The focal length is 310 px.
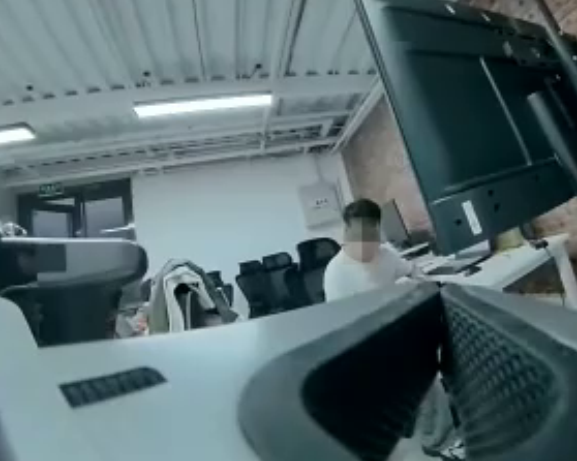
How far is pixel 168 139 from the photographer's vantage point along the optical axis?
3871 millimetres

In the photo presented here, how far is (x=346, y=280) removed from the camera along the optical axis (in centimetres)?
158.2

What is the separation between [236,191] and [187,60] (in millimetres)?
2190

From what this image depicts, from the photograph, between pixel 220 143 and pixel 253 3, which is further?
pixel 220 143

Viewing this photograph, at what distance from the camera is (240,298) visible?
4.486 m

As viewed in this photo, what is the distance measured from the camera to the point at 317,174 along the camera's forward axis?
4681 mm

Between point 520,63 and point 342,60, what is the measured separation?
2695 mm

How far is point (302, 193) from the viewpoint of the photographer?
4584mm

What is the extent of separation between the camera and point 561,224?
4.238 ft

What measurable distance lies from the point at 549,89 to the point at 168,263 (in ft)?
5.834

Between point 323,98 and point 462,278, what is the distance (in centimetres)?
304.8

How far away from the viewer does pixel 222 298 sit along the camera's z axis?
1780 millimetres

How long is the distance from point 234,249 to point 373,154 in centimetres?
226.8

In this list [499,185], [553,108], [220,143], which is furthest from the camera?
[220,143]

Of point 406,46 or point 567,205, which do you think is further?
point 567,205

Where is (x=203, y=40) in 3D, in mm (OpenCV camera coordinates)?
(-802, -1452, 2417)

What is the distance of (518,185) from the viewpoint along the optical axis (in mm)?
507

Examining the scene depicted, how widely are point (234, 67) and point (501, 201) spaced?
2912mm

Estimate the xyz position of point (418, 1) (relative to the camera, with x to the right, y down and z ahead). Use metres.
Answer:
(0.285, -0.580, 0.609)

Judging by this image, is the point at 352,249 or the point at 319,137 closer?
the point at 352,249

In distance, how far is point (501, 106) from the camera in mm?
561

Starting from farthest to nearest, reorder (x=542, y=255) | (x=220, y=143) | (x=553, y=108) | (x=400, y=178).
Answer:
(x=220, y=143), (x=400, y=178), (x=542, y=255), (x=553, y=108)

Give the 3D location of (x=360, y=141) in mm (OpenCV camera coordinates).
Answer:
(878, -1123, 3906)
